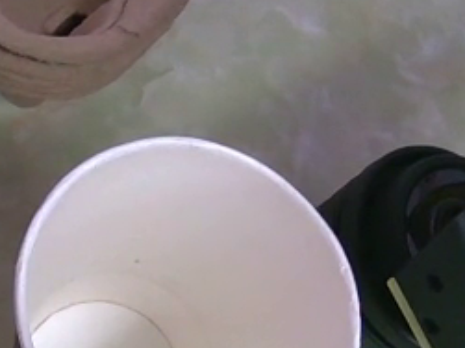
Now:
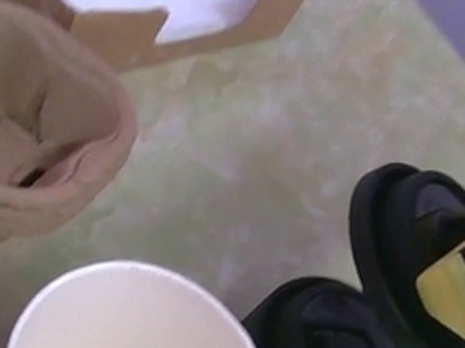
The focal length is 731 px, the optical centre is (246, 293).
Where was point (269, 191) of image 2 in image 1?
[358, 50]
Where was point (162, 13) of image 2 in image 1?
out of view
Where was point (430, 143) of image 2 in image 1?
out of view
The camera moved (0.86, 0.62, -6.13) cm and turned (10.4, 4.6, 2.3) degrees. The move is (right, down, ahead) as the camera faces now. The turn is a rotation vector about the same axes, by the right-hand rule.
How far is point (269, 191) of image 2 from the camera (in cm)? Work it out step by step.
Match in image 1: (358, 50)
Lens distortion: small
Without the rotation = (358, 50) rotated by (-10.4, -4.6, -2.3) degrees = (288, 189)
Disparity in x = 288 - 269 = 19 px
Pixels from centre = 288 - 246 = 42 px
Depth = (focal length × move right - pixels from centre × move ahead) / disparity = (731 × 0.86 - 42 × (-6.13)) / 19 = (628.66 - (-257.46)) / 19 = 886.12 / 19 = 46.6 cm
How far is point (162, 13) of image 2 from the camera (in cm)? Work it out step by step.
Match in image 1: out of view, so can't triangulate
Depth ≈ 40.5 cm
